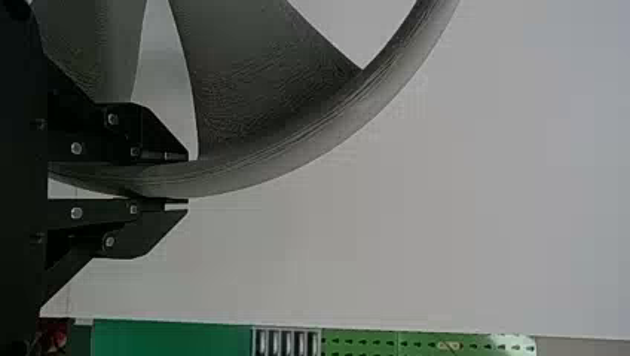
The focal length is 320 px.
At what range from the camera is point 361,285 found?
12.90 inches

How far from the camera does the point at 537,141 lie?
327 mm

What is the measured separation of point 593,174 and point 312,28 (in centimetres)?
34.1

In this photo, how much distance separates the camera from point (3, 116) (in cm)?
7.1

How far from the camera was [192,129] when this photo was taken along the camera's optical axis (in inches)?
13.79

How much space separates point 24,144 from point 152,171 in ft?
0.165

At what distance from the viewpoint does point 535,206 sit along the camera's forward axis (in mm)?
323

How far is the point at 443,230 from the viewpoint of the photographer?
32.7 centimetres

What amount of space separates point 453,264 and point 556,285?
10.2 cm

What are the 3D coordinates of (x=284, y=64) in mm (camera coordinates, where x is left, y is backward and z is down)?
(14, -140, -51)

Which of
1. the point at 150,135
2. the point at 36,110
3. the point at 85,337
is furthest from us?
the point at 85,337

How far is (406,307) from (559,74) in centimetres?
29.0

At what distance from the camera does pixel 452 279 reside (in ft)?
1.059

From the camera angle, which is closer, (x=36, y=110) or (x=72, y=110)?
(x=36, y=110)

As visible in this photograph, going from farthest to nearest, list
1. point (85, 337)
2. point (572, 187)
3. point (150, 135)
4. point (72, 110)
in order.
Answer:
1. point (85, 337)
2. point (572, 187)
3. point (150, 135)
4. point (72, 110)

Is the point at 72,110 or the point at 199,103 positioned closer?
the point at 72,110

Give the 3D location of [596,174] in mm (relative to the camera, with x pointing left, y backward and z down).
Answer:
(-284, -321, -7)

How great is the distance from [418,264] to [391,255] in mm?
28

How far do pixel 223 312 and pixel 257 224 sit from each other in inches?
3.86

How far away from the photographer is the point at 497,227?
32.4 centimetres

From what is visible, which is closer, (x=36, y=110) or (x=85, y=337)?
(x=36, y=110)

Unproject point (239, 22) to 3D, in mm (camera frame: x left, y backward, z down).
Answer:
(34, -140, -70)

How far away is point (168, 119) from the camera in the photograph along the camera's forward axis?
1.157 feet
